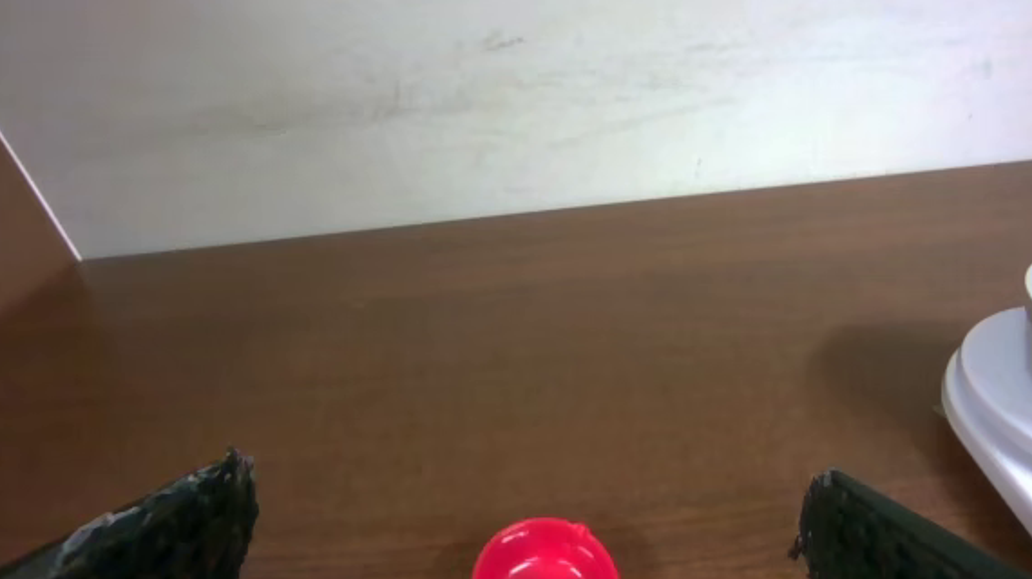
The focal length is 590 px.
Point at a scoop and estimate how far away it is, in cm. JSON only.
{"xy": [542, 570], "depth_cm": 24.9}
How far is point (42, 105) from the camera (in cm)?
57.2
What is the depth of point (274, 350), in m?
0.453
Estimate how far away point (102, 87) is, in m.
0.563
